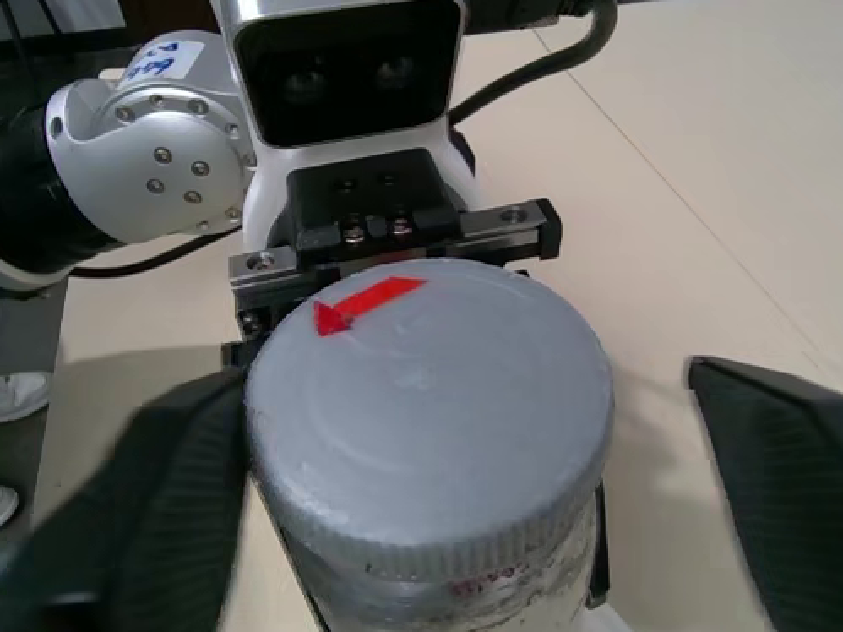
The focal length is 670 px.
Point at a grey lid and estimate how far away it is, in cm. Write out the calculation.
Location: (429, 438)
Edge pixels: (249, 419), (610, 419)
Span in the image = 610 - 249 = 361 px
True span ~ 4.5 cm
Distance from the camera = focal length * true span / span in the image = 670 * 4.5 / 361 = 8.4 cm
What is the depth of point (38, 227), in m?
0.220
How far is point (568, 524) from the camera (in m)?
0.081
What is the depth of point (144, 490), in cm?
6.7
